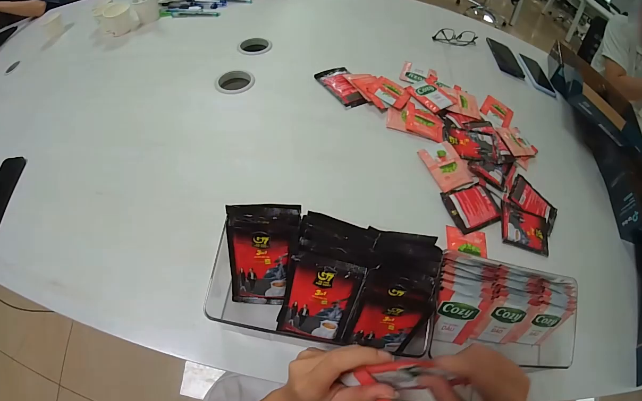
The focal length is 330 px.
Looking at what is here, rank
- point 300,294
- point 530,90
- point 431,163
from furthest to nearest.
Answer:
point 530,90 → point 431,163 → point 300,294

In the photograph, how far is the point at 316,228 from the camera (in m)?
0.290

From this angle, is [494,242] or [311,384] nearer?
[311,384]

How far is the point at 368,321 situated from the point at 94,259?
1.058 ft

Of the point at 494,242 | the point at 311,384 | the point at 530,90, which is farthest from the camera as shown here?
the point at 530,90

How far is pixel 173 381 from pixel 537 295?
1.036m

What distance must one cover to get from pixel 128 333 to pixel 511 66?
94.2 cm

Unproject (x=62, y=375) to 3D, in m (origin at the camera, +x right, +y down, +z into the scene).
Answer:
(-0.962, 0.623, 0.791)

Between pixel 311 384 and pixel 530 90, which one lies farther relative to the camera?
pixel 530 90

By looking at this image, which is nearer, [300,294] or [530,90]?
[300,294]

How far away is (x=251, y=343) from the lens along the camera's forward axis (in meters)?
0.311

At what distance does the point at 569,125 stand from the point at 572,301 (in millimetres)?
533

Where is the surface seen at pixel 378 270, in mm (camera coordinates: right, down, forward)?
(51, 60, 278)

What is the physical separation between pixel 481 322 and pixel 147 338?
374 mm

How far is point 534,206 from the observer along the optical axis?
443 millimetres

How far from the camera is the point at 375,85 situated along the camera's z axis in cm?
52.2

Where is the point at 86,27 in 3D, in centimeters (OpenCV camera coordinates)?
(-63.0, -51.7, 64.2)

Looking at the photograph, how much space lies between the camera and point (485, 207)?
0.426 metres

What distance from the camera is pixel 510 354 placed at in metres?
0.332

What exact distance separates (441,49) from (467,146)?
1.066 feet

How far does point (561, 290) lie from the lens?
0.975 feet

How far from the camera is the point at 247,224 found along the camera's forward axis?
0.951 ft

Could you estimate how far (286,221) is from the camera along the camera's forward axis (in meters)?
0.290
